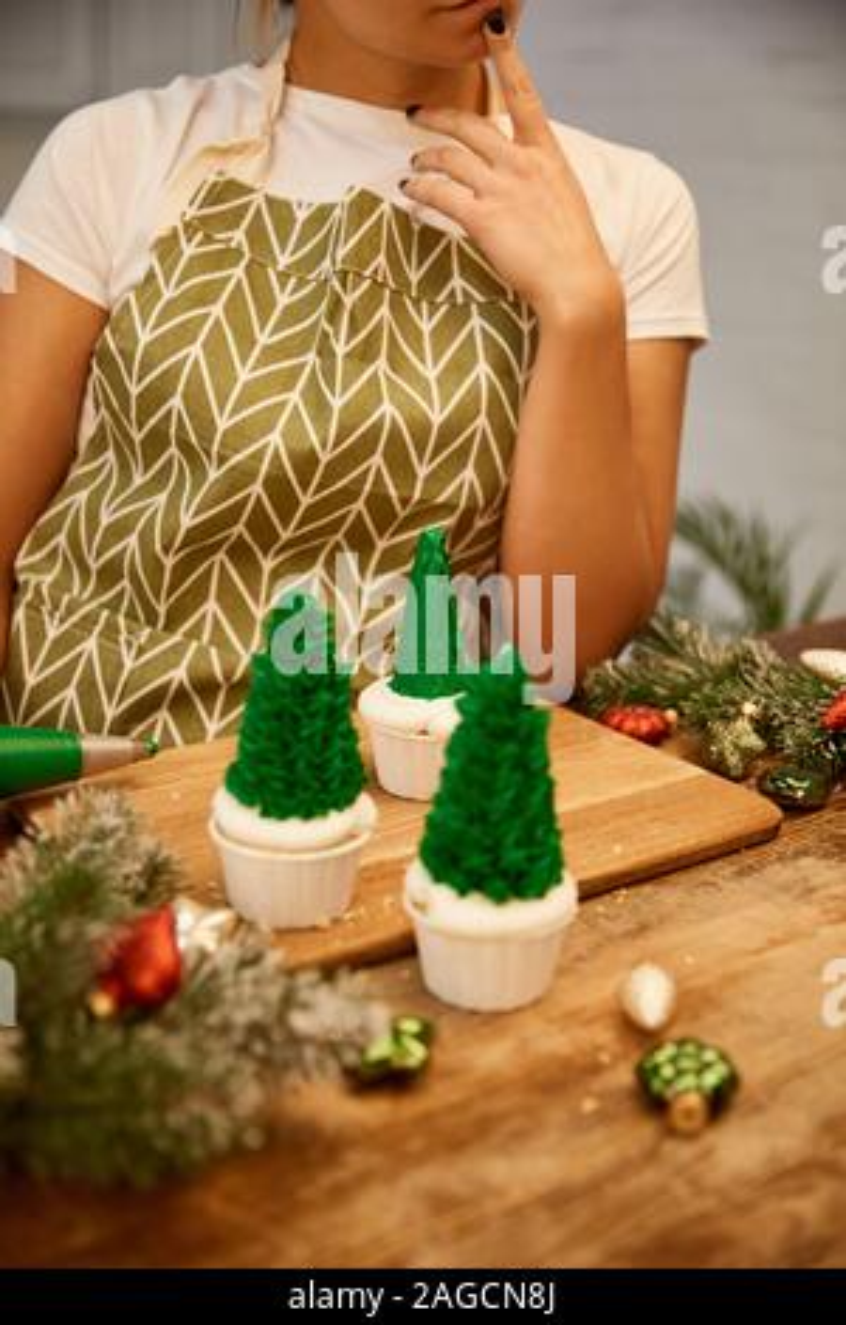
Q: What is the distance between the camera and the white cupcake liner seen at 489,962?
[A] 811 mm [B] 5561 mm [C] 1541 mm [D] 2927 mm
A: A
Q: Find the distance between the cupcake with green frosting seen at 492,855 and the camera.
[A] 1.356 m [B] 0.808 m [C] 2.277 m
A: B
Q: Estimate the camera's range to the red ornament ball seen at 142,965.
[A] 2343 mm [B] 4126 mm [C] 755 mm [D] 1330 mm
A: C
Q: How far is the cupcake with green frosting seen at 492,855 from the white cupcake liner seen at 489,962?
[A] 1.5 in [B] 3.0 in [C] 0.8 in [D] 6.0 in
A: A
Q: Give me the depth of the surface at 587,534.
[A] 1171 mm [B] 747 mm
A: A
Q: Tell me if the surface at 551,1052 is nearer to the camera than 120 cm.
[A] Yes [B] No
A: A
